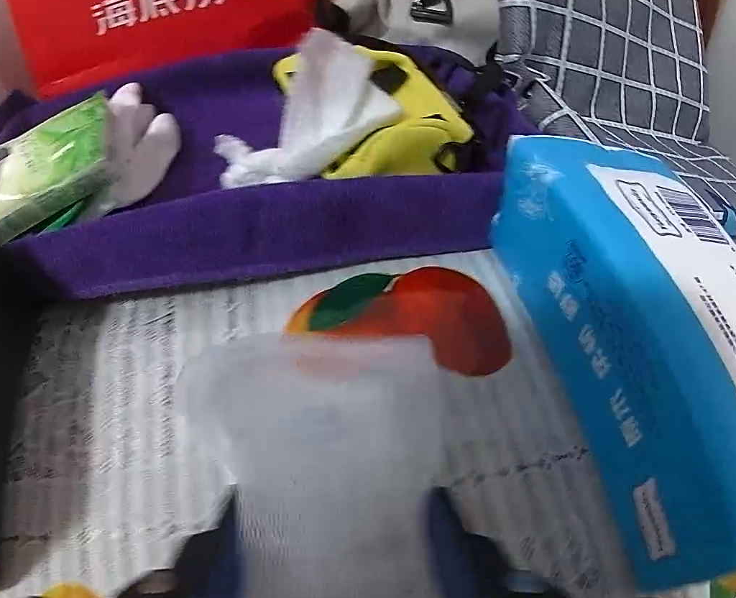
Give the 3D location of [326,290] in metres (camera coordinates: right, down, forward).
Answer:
(-0.016, -0.003, 0.169)

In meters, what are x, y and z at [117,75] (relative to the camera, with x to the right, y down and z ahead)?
(-0.182, -0.182, 0.267)

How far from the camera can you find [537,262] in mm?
153

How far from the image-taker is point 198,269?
0.155m

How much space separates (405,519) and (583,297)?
0.087 metres

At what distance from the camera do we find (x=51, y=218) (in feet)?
0.528

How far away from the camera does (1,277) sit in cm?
12.3

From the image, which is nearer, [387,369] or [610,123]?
[387,369]

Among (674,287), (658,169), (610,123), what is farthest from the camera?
(610,123)

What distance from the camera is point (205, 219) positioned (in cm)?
14.8

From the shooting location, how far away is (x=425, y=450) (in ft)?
0.418

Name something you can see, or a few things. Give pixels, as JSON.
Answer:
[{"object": "clear pouch", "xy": [325, 462]}]

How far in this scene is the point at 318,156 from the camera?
181mm

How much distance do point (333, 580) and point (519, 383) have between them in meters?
0.090

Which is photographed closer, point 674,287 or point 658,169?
point 674,287

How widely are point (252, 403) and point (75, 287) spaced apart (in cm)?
8.6

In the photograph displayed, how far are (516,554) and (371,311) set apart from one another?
97 mm

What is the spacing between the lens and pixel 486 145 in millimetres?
206
